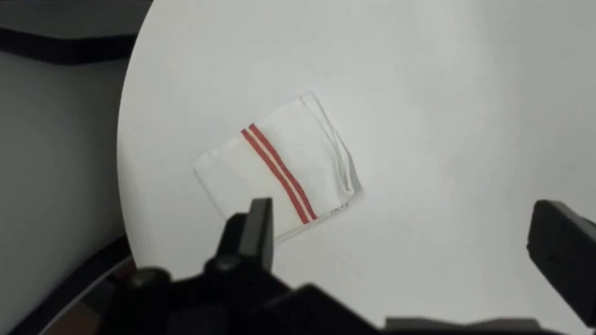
The range from the camera to pixel 129,10 is 802 mm.
The depth of the folded white cloth tea towel seen at 275,169 minus the depth of pixel 443,136 comes out to 83 mm.
Looking through the camera, pixel 300,323 is about 89 mm away.
The camera is separated from pixel 243,125 by 596 mm.
In this image, the depth of pixel 325,246 is roughly 600 mm.
Pixel 59,38 sits 637 mm from the camera.
Along the camera's viewing axis, pixel 25,153 is 591 mm out.
